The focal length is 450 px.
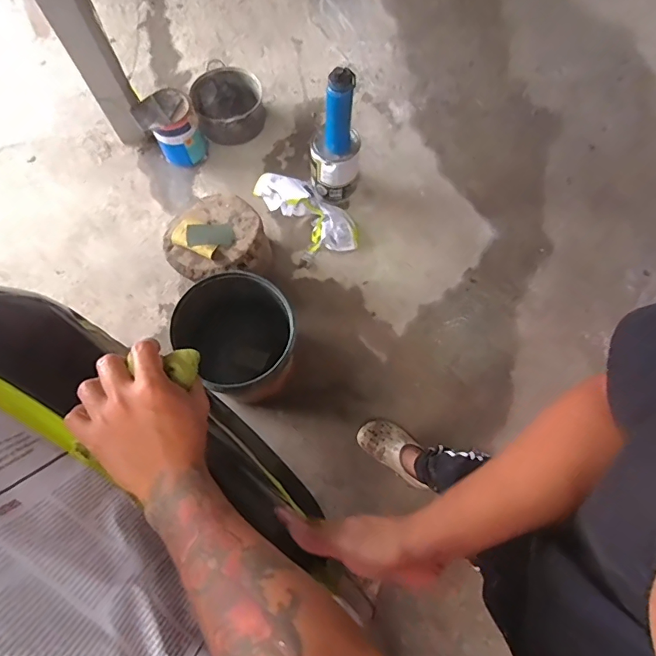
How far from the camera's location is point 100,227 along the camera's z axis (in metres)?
1.572

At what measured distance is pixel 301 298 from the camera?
142.3cm

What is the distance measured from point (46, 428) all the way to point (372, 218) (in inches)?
53.88

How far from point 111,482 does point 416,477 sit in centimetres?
96.1

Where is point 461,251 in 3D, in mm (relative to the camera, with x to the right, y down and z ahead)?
(456, -262, 1533)

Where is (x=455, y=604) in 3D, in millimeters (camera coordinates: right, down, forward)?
(323, 700, 1137)

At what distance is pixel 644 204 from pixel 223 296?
1468 mm

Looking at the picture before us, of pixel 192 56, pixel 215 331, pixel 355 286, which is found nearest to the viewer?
pixel 215 331

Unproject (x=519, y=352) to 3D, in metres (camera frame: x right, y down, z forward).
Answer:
(0.606, 0.078, 1.418)

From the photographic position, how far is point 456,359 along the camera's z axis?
1.409 meters

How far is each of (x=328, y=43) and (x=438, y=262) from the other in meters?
1.178

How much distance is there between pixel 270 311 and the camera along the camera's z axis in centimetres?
118.9

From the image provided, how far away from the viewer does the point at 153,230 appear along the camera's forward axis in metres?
1.582

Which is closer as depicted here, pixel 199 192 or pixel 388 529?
pixel 388 529

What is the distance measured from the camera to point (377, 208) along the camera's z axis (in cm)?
161.4

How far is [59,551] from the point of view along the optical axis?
0.991 feet

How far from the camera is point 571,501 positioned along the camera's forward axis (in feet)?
1.186

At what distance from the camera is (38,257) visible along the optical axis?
1.495 metres

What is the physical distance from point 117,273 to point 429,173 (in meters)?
1.152

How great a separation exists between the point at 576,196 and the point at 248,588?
1.723 metres

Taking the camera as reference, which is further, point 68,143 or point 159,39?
point 159,39

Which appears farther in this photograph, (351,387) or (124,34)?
(124,34)

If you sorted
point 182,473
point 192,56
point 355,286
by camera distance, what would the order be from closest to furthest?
point 182,473
point 355,286
point 192,56
